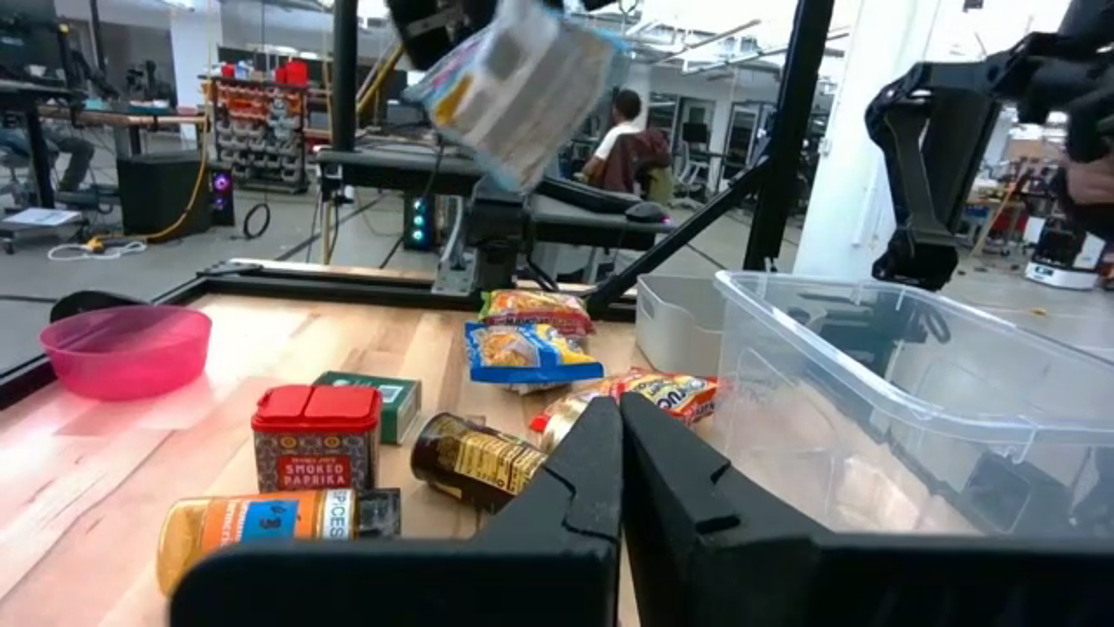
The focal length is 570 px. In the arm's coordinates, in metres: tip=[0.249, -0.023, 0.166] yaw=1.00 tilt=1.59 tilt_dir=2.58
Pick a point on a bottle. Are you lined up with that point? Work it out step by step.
Bottle: pixel (211, 523)
Where the gripper would land if it went straight down: below the image
Error right in the image ≈ -0.171 m
Error up in the image ≈ 0.131 m
Image right, in the arm's axes = (cos(yaw), sin(yaw)) = (cos(1.00), sin(1.00)) = (0.540, 0.841)
Image up, in the arm's axes = (-sin(yaw), cos(yaw)) = (-0.841, 0.540)
Move = error right · image right + error up · image up = -0.171 · (0.540, 0.841) + 0.131 · (-0.841, 0.540) = (-0.203, -0.073) m
New position = tip + move = (0.249, -0.023) + (-0.203, -0.073) = (0.046, -0.096) m
Length of the move = √((-0.203)² + (-0.073)²) = 0.216 m
Lined up (within 0.02 m)? 0.216 ≥ 0.02, so no
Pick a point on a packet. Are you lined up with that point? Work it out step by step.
Packet: pixel (524, 357)
Where the gripper would land if it went straight down: below the image
Error right in the image ≈ -0.032 m
Error up in the image ≈ 0.383 m
Image right, in the arm's axes = (cos(yaw), sin(yaw)) = (cos(1.00), sin(1.00)) = (0.540, 0.841)
Image up, in the arm's axes = (-sin(yaw), cos(yaw)) = (-0.841, 0.540)
Move = error right · image right + error up · image up = -0.032 · (0.540, 0.841) + 0.383 · (-0.841, 0.540) = (-0.339, 0.180) m
New position = tip + move = (0.249, -0.023) + (-0.339, 0.180) = (-0.090, 0.157) m
Length of the move = √((-0.339)² + 0.180²) = 0.384 m
Lined up (within 0.02 m)? 0.384 ≥ 0.02, so no
